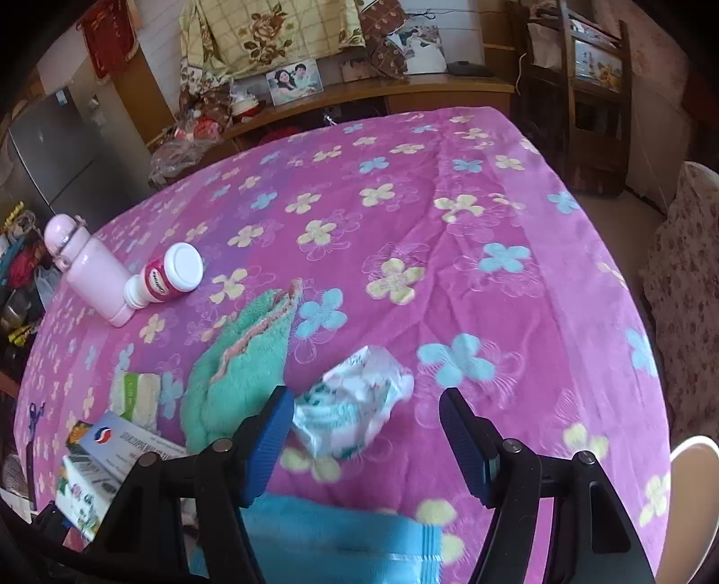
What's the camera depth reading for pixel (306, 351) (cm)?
17.5 centimeters
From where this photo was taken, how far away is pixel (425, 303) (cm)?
17.6 centimeters
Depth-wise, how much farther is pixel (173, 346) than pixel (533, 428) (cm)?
8.9 centimeters
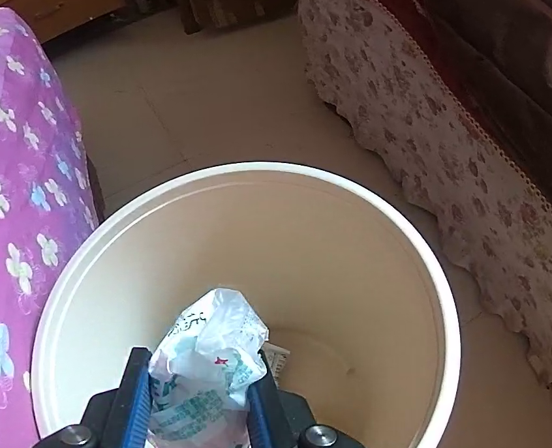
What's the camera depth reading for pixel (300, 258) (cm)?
34.6 centimeters
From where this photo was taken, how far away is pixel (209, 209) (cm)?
31.1 centimeters
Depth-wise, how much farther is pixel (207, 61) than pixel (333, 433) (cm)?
105.4 centimeters
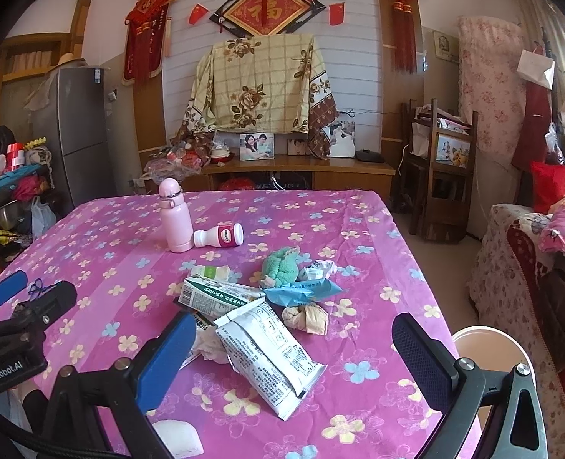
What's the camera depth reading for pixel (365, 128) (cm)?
160.1 centimeters
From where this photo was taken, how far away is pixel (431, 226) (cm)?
128.6 centimeters
